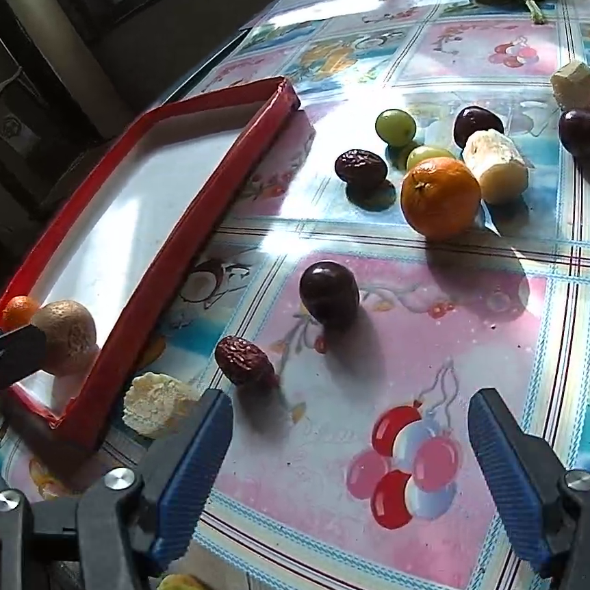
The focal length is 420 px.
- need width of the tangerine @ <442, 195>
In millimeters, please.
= 36
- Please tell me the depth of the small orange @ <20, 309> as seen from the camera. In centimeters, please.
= 25.3
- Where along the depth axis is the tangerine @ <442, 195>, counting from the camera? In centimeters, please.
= 17.0
